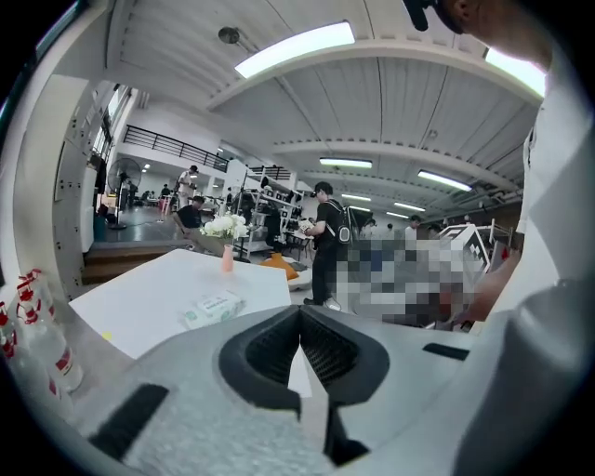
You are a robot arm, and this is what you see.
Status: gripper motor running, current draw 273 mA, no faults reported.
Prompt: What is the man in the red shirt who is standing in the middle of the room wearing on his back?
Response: The man standing in the middle is wearing a black shirt, not a red one, and he has a backpack on.

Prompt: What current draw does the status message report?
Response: 273 mA

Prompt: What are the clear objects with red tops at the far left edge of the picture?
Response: They are clear bottles with red caps or pump tops.

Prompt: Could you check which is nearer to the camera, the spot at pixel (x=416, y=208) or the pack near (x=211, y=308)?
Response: That would be the pack near (x=211, y=308).

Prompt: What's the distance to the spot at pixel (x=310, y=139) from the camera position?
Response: The depth is 9.3 ft.

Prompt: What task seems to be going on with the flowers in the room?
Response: Arranging flowers in a vase

